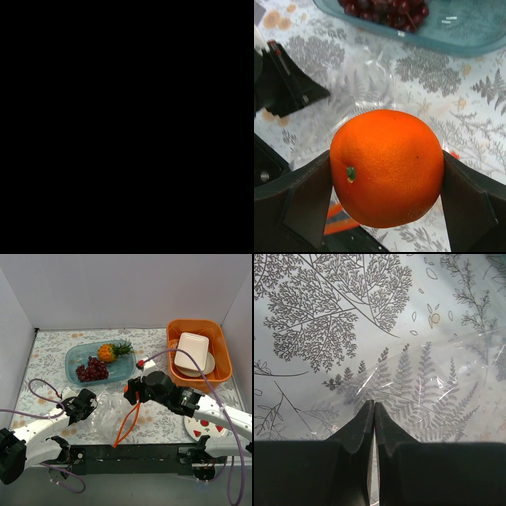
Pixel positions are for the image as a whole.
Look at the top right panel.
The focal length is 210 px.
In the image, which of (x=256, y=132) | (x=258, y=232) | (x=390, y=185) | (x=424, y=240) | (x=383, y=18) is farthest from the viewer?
(x=256, y=132)

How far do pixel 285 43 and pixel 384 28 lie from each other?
26.7cm

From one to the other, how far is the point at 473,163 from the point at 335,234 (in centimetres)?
26.6

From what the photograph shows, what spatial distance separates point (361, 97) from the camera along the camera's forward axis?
391mm

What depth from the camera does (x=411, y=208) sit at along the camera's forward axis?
0.356 feet

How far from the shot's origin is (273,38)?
1.568 ft

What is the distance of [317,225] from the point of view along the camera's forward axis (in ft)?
0.344

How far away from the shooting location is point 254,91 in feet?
0.843

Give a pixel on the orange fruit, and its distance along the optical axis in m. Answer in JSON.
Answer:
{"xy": [386, 157], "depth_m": 0.107}

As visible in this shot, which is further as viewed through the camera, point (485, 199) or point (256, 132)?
point (256, 132)

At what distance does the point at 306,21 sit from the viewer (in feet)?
1.500

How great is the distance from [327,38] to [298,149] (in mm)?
234

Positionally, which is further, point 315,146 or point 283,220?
point 315,146

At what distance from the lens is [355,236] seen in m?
0.354

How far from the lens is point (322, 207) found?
11.2 centimetres

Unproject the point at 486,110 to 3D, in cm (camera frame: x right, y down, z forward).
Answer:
(17.1, -2.5, 32.3)

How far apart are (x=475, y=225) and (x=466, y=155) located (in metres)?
0.264

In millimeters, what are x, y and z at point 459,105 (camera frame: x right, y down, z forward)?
(131, -34, 337)
